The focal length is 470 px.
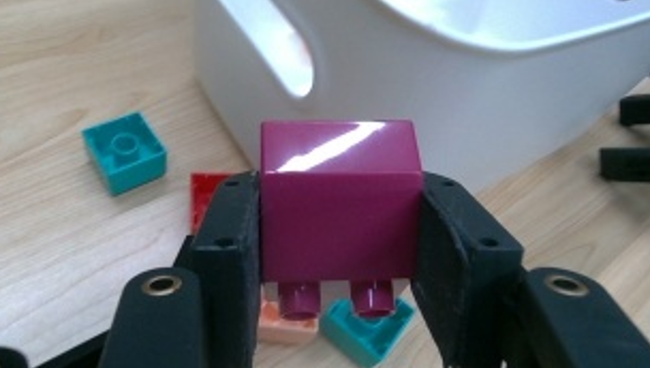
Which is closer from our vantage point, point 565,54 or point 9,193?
point 565,54

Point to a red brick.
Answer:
(210, 193)

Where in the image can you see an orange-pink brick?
[291, 326]

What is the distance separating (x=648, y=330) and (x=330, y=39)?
263mm

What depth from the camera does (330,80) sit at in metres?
0.162

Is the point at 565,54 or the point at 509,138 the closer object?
the point at 565,54

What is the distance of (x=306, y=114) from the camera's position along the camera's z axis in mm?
184

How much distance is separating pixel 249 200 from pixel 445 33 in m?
0.076

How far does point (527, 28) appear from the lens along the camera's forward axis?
0.359 m

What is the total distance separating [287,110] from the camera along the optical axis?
7.64 inches

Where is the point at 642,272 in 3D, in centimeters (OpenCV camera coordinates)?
(20.0, 5.6, 30.8)

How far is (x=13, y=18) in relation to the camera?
28.3cm

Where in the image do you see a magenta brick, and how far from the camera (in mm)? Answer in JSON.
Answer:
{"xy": [343, 197], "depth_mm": 93}

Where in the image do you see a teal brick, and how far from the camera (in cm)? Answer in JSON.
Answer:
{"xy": [125, 152], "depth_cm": 22.6}

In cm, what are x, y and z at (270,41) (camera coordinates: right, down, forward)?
(-3.8, -9.8, 31.9)

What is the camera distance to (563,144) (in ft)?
1.076

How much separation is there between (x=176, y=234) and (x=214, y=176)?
3.6 centimetres

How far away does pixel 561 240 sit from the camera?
0.999ft

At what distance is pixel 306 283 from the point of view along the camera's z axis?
9.6 cm

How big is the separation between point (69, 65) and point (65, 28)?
34mm

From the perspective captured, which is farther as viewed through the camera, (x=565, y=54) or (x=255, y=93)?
(x=255, y=93)
